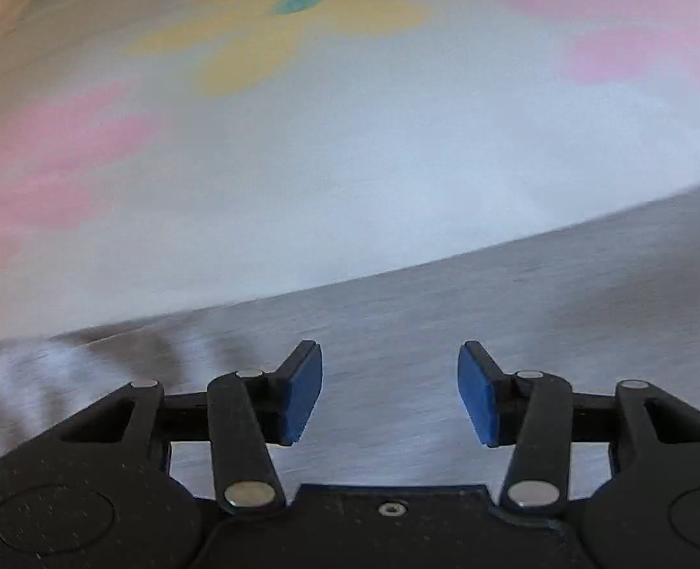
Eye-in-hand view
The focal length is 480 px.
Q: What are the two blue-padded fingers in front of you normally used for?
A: They are used for gripping and picking things up.
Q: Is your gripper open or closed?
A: My gripper is open.
Q: The surface at (300, 333) is how far from the camera, in metres? Roughly is fine.
A: It's roughly 0.21 metres from the lens.
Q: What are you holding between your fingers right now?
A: Nothing
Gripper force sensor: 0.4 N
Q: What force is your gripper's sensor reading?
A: 0.4 N
